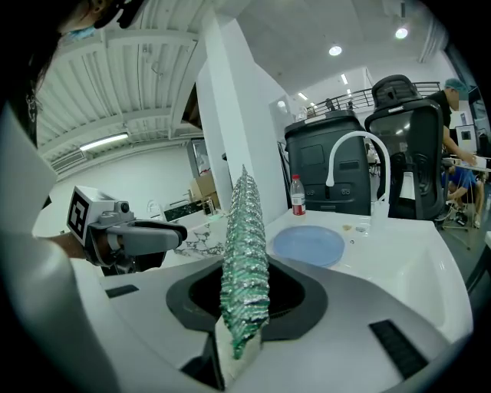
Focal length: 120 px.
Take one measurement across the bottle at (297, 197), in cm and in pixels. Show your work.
Real size: about 19.2 cm
Opposite edges: (296, 174), (299, 215)
Apparent size = sqrt((299 - 296)^2 + (215 - 174)^2) = 41 px
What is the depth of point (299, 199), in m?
0.507
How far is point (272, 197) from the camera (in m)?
0.632
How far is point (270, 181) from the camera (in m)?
0.618
